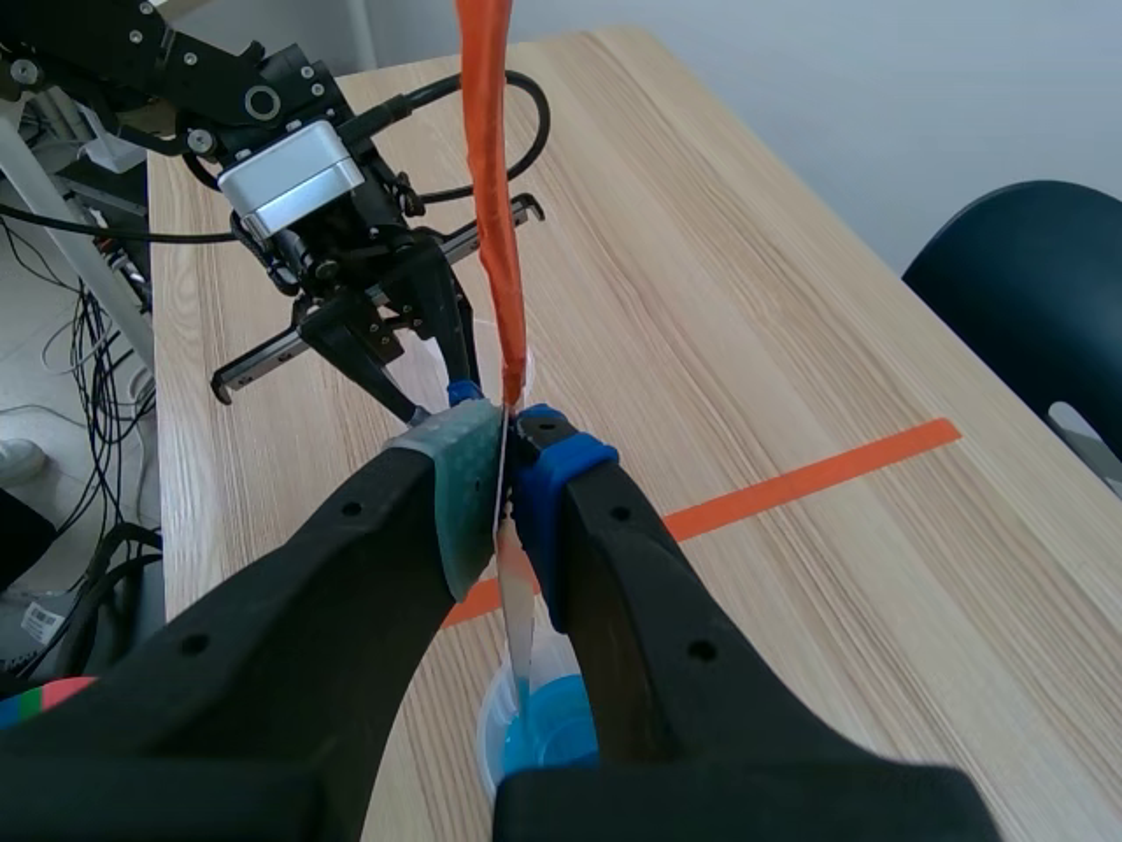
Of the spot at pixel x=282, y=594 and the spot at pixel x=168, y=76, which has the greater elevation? the spot at pixel x=282, y=594
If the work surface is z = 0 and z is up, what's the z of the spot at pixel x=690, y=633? 33.6 centimetres
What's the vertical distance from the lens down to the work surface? 40.3 centimetres
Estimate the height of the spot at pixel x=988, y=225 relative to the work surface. 3.1 centimetres
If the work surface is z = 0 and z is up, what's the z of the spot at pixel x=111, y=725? 34.4 centimetres
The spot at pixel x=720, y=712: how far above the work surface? 34.1 centimetres
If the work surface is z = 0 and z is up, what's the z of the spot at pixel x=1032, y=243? 3.8 centimetres
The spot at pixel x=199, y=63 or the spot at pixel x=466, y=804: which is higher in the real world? the spot at pixel x=199, y=63
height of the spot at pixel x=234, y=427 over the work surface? 0.0 centimetres
